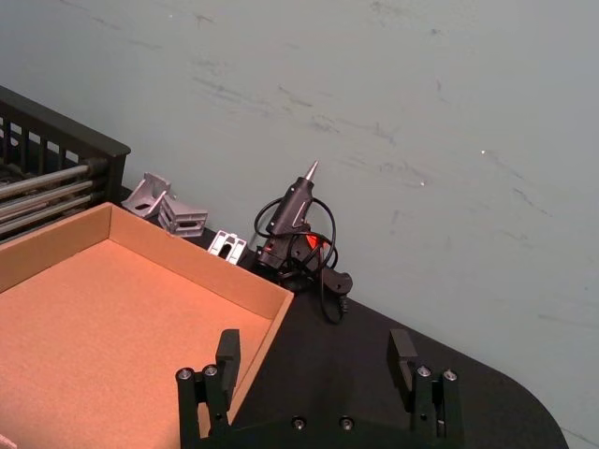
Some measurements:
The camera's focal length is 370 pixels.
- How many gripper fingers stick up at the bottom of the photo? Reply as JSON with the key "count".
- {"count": 2}
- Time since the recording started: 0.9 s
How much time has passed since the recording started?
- 0.9 seconds
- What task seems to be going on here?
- A gripper seems to be getting ready to pick something up from the dark table, but the exact task isn't clear.
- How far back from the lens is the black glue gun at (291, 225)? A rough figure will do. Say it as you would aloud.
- Thirty-seven centimetres
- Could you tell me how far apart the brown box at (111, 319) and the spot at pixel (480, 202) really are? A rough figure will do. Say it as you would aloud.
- Thirty-five centimetres
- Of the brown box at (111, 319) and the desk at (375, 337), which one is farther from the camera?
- The desk
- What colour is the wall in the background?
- The wall is grey.
